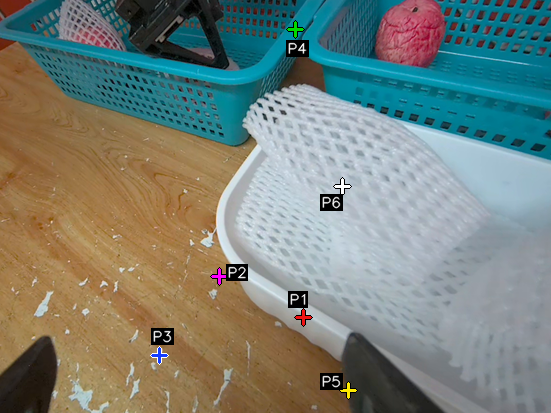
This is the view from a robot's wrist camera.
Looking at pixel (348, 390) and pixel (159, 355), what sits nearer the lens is pixel (348, 390).
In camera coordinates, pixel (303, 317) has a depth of 7.2 inches.
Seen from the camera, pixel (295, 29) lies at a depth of 11.0 inches.
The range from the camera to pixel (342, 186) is 7.6 inches.
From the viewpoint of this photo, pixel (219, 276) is 10.0 inches away.
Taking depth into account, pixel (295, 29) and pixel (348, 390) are 10.2 inches apart.
